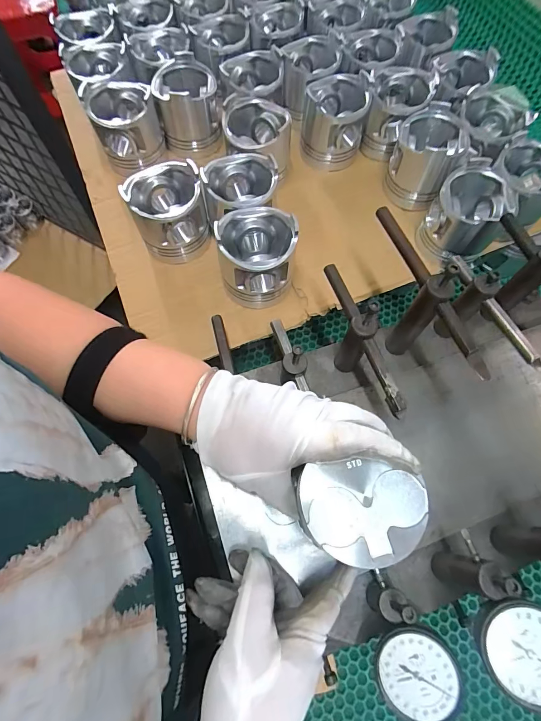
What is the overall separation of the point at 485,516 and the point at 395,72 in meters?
0.564

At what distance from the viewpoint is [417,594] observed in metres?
0.297

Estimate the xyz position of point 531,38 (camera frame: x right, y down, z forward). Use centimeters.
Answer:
(55.6, -68.6, 75.4)

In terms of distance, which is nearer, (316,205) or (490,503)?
(490,503)

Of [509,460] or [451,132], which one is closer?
[509,460]

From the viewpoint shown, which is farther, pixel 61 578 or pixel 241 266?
pixel 241 266

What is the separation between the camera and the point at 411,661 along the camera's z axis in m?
0.243

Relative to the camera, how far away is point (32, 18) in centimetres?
152.5

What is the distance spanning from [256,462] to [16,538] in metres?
0.144

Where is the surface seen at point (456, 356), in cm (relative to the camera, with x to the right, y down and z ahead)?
(19.7, -0.5, 37.6)

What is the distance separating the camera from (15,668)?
0.353 ft

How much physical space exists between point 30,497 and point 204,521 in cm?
32.5

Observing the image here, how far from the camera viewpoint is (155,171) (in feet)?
1.336

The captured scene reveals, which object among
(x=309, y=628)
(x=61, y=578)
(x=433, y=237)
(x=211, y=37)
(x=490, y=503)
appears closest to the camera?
(x=61, y=578)

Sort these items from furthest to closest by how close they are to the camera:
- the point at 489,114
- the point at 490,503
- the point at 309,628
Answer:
1. the point at 489,114
2. the point at 490,503
3. the point at 309,628

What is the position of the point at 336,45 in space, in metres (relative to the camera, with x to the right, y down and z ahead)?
(0.092, -0.438, 0.492)

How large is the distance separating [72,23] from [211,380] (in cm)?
62.8

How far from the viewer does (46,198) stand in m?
1.245

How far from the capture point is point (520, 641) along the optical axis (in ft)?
0.719

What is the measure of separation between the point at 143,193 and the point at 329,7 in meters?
0.459

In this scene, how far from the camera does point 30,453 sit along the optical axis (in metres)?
0.139

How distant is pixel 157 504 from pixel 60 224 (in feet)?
4.855

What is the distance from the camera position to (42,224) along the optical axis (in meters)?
1.371
